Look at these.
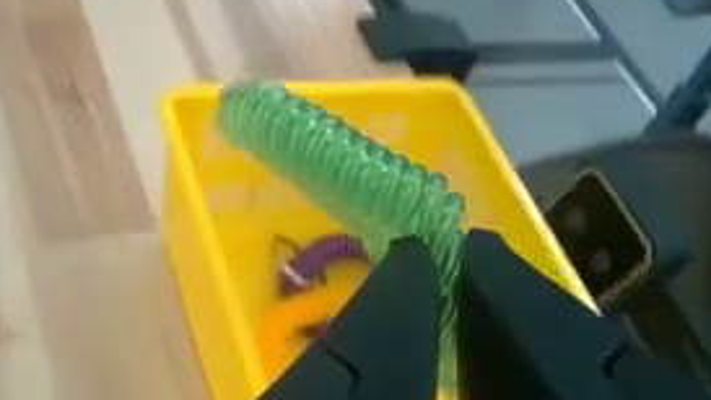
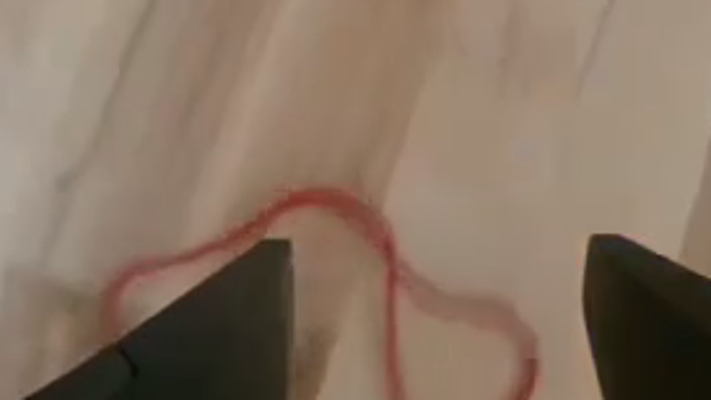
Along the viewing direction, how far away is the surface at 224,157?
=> 21.9cm.
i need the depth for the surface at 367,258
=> 22.5cm.
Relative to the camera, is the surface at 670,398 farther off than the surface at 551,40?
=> No.
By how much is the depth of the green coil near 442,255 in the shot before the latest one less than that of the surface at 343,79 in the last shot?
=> 12.4cm.
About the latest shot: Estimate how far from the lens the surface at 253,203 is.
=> 22.0cm.
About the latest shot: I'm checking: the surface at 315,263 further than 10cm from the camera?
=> Yes.
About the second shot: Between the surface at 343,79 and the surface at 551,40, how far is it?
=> 6.2cm.
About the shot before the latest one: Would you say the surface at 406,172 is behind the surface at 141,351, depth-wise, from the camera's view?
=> No.
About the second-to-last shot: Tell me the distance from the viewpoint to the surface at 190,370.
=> 25.9cm.
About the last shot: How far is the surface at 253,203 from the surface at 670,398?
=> 14.9cm.
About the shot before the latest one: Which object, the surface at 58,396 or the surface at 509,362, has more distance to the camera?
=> The surface at 58,396.
